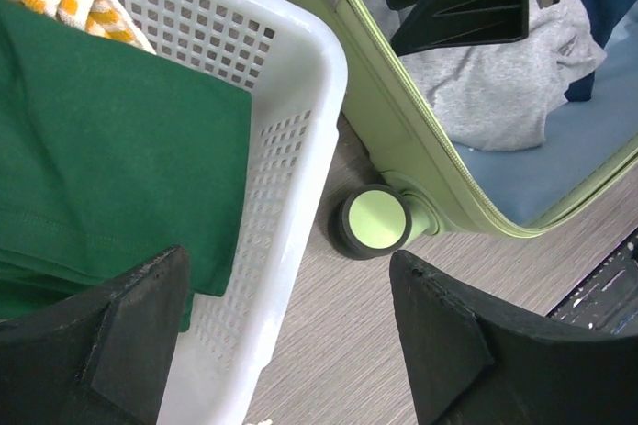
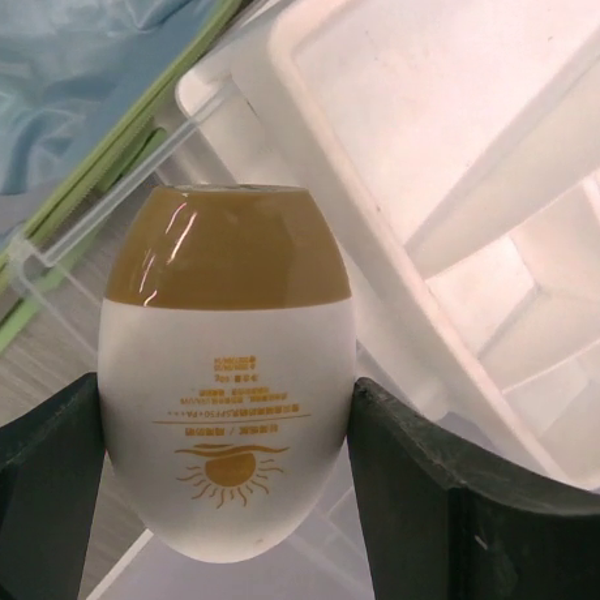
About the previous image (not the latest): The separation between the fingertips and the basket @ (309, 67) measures 14 centimetres.
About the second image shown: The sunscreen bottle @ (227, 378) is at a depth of 12 centimetres.
